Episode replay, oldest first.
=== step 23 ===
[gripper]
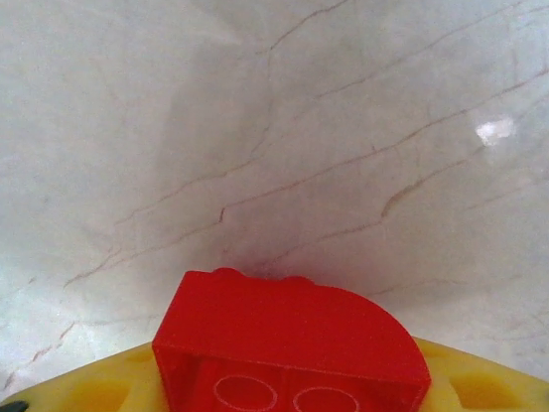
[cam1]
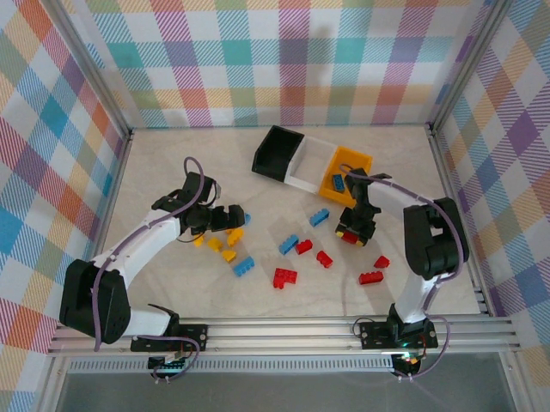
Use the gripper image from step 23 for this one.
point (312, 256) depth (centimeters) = 9.1
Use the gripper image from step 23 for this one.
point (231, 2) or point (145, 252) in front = point (231, 2)
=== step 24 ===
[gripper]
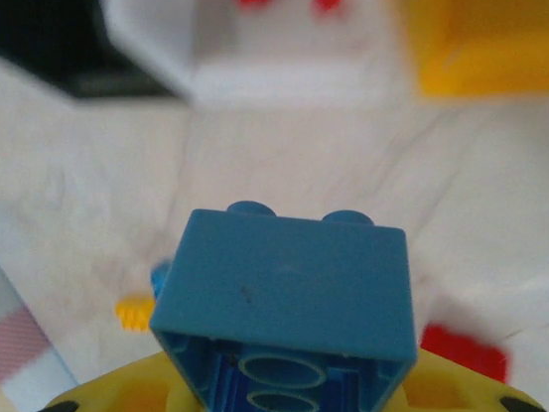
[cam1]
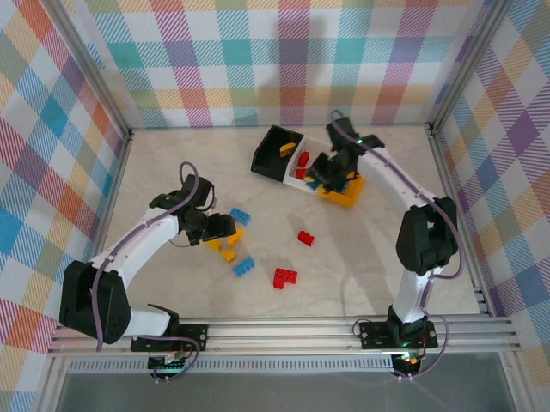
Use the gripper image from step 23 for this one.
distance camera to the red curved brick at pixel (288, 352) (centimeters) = 6.8
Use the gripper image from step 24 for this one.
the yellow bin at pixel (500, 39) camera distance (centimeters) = 13.0
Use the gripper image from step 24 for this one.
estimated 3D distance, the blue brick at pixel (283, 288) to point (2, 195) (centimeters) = 55.8
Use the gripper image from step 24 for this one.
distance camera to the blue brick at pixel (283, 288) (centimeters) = 5.5
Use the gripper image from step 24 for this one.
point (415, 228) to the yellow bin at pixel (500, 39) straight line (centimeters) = 11.4
